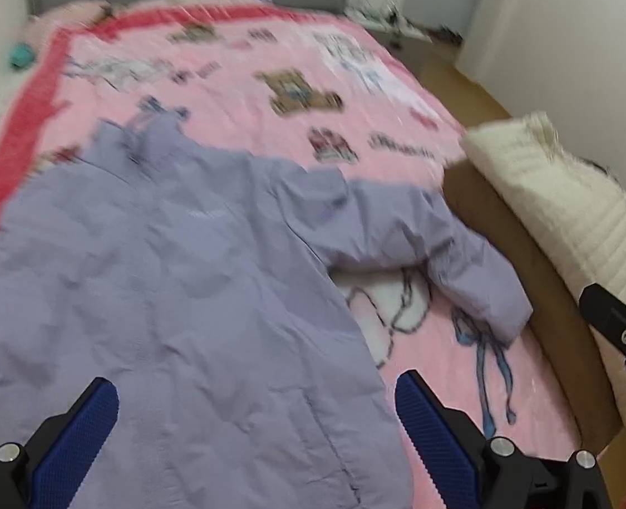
**Please report the distance between the lens and the brown box @ (541, 301). Give it in cm.**
44.4

**Depth-wise, how much farther is pixel (497, 328) than the lilac padded jacket @ (174, 313), in cm?**
8.4

**What's the z-distance of pixel (45, 444) from the camera, in cm?**
5.7

**What's the range from the camera to pixel (263, 139), in cm?**
60.5

**Give me the depth of pixel (237, 257). Give it in cm.**
41.2

**Estimate, in the real 3D scene, the distance from pixel (497, 328) to the brown box @ (541, 301). Give it in cm.**
10.1

**distance from camera to pixel (406, 154), in cm?**
67.3

**Would you say pixel (349, 414) lies more than 70 cm from where the camera is? (yes/no)**
No

